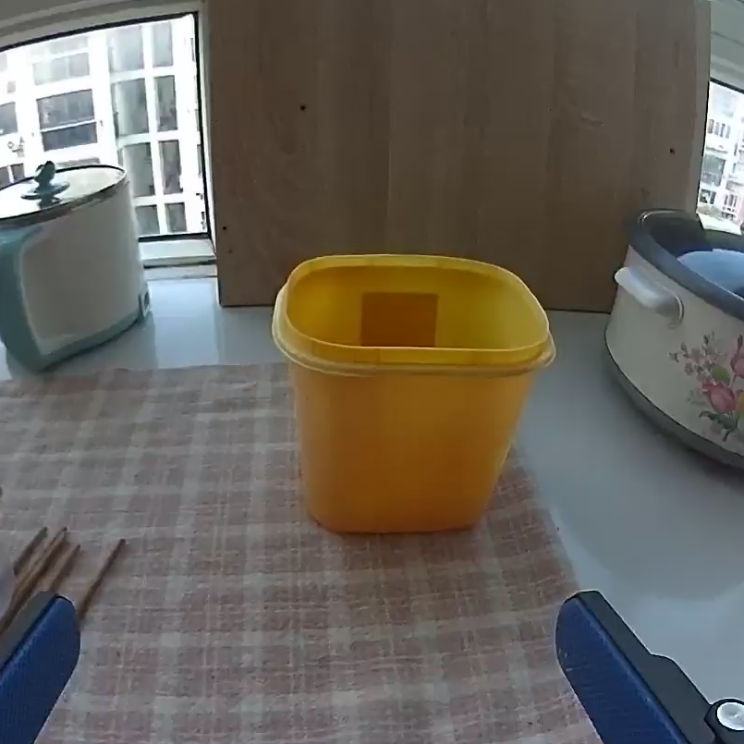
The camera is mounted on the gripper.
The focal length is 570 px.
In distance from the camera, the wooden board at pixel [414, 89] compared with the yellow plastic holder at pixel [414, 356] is farther.
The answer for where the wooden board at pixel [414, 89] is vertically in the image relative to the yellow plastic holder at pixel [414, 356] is up.
